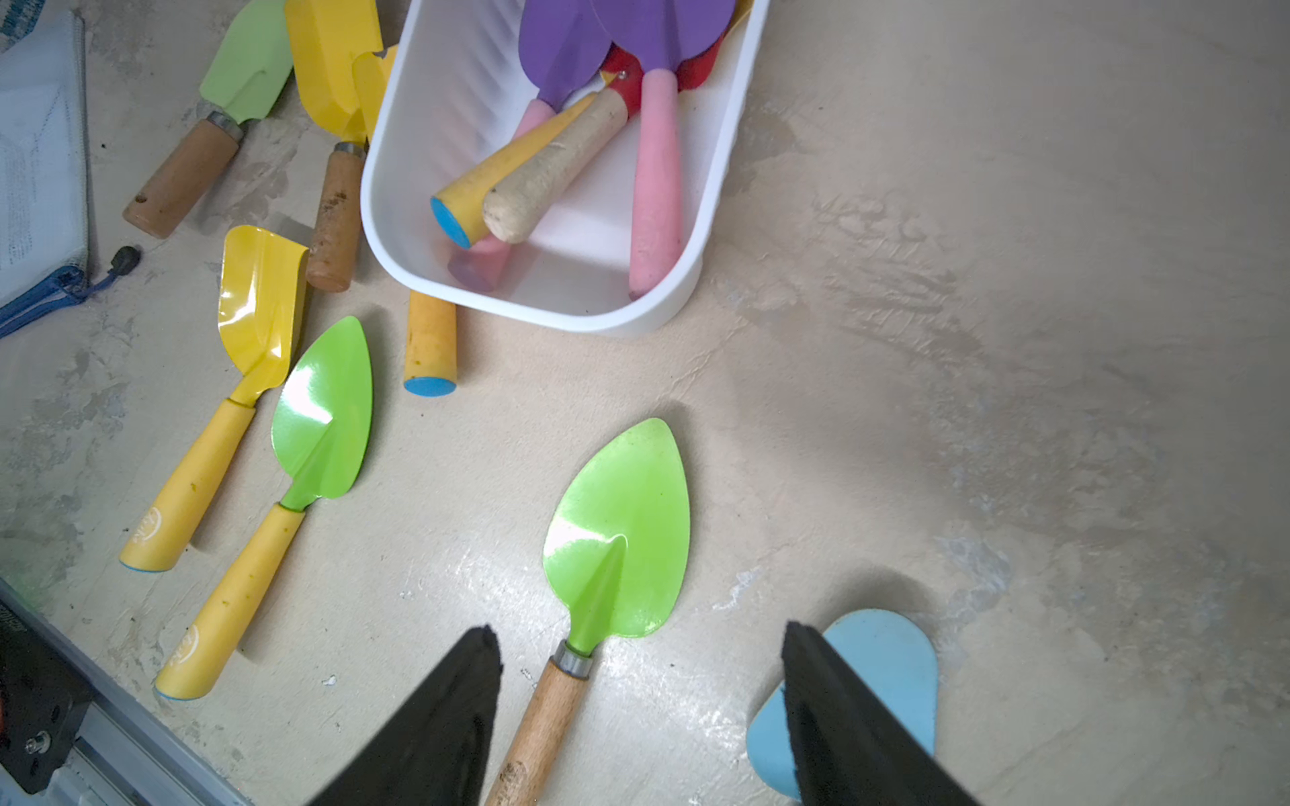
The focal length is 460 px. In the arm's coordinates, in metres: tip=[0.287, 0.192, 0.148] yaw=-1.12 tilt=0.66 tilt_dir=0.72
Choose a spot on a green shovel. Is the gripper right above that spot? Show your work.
Green shovel: pixel (620, 530)
Where the gripper would land: (694, 557)
Error right in the picture: about -0.037 m
Error up in the picture: about 0.012 m
Picture right, in the arm's axes = (cos(yaw), sin(yaw)) = (cos(-1.12), sin(-1.12)) = (0.436, -0.900)
Picture up, in the arm's axes = (-sin(yaw), cos(yaw)) = (0.900, 0.436)
Move = error right * picture right + error up * picture up = -0.037 * (0.436, -0.900) + 0.012 * (0.900, 0.436) = (-0.005, 0.039) m
New position = tip + move = (0.287, 0.192) + (-0.005, 0.039) = (0.282, 0.231) m
Distance to move = sqrt((-0.005)^2 + 0.039^2) = 0.039 m
Lined up (within 0.02 m)? 0.039 >= 0.02, so no
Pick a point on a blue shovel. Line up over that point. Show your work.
Blue shovel: pixel (879, 661)
Where the gripper would land: (694, 557)
Error right in the picture: about 0.078 m
Error up in the picture: about -0.034 m
Picture right, in the arm's axes = (cos(yaw), sin(yaw)) = (cos(-1.12), sin(-1.12)) = (0.436, -0.900)
Picture up, in the arm's axes = (-sin(yaw), cos(yaw)) = (0.900, 0.436)
Move = error right * picture right + error up * picture up = 0.078 * (0.436, -0.900) + (-0.034) * (0.900, 0.436) = (0.003, -0.085) m
New position = tip + move = (0.287, 0.192) + (0.003, -0.085) = (0.290, 0.107) m
Distance to move = sqrt(0.003^2 + (-0.085)^2) = 0.085 m
Already lined up (within 0.02 m)? 0.085 >= 0.02, so no
